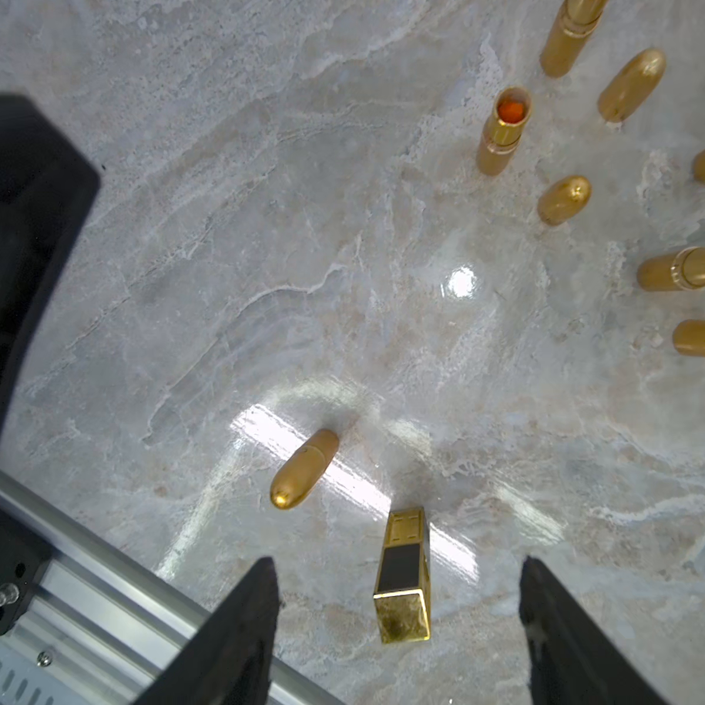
fingertip-to-gold cap at (626,91) distance (cm) = 23
